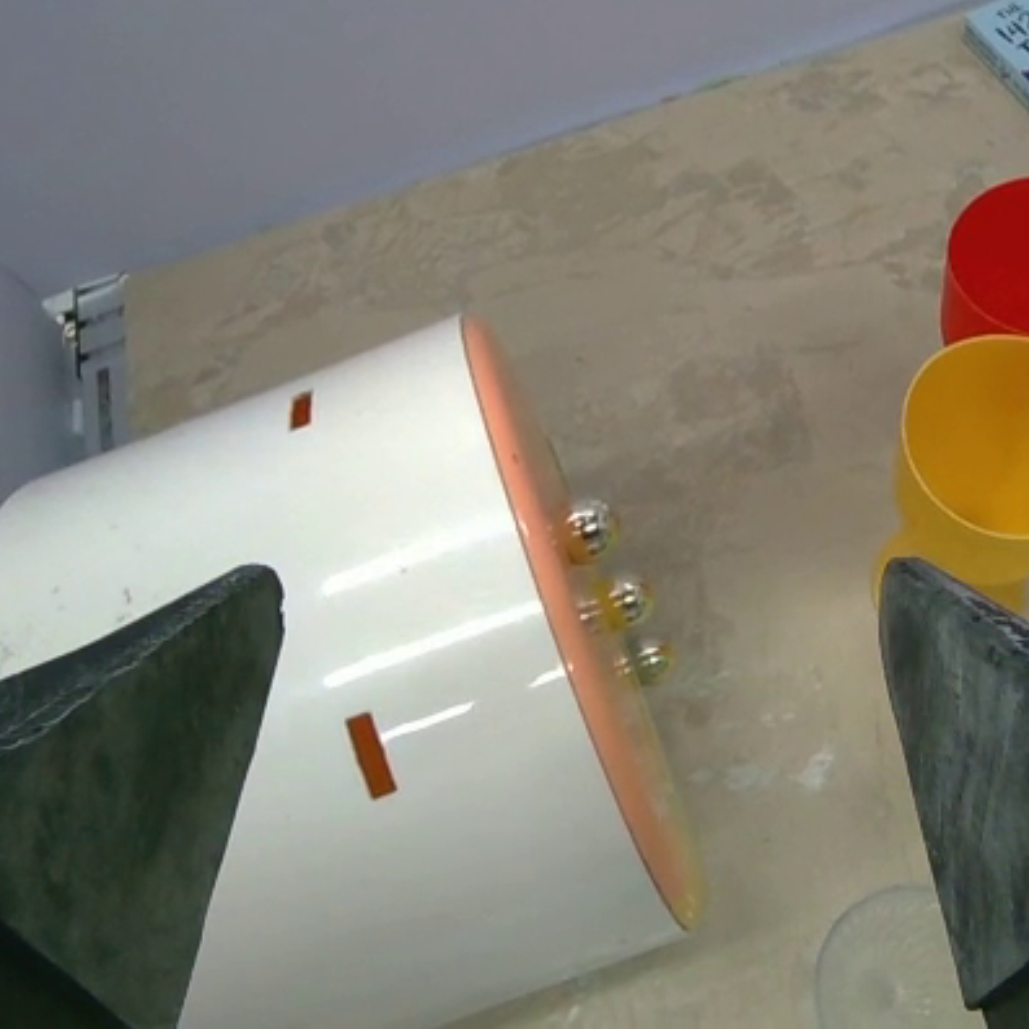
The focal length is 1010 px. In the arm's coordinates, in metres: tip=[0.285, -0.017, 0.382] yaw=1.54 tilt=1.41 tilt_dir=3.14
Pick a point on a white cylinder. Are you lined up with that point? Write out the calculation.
White cylinder: pixel (460, 835)
Spot straight below the gripper: (686, 843)
Gap right in the picture ≈ -0.055 m
Gap up in the picture ≈ -0.009 m
Picture right, in the arm's axes = (cos(yaw), sin(yaw)) = (cos(1.54), sin(1.54)) = (0.031, 1.000)
Picture up, in the arm's axes = (-sin(yaw), cos(yaw)) = (-1.000, 0.031)
Move = gap right × picture right + gap up × picture up = -0.055 × (0.031, 1.000) + (-0.009) × (-1.000, 0.031) = (0.007, -0.055) m
New position = tip + move = (0.285, -0.017) + (0.007, -0.055) = (0.292, -0.072) m
Length of the move = √(0.007² + (-0.055)²) = 0.055 m
Lined up (within 0.02 m)? 0.055 ≥ 0.02, so no
